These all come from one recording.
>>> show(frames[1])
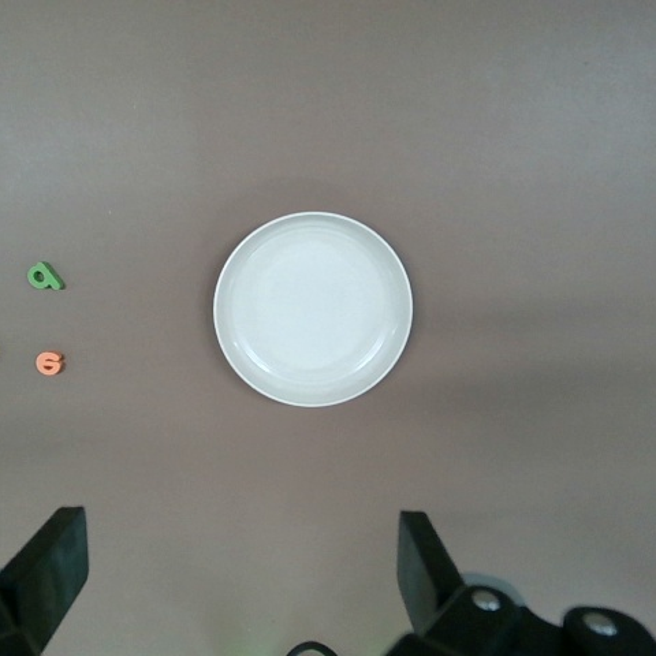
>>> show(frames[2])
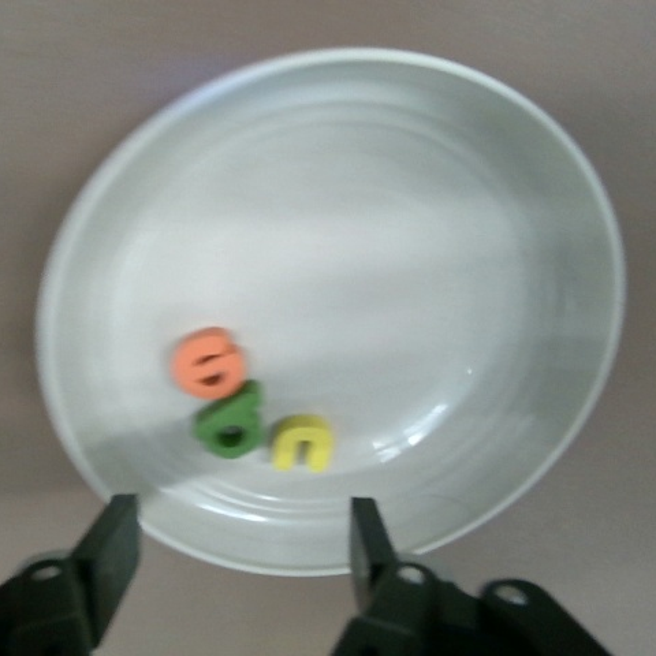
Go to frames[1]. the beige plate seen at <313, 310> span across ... 7.9 inches
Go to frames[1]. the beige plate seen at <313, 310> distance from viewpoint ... 21.6 inches
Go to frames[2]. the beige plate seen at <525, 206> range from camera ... 7.1 inches
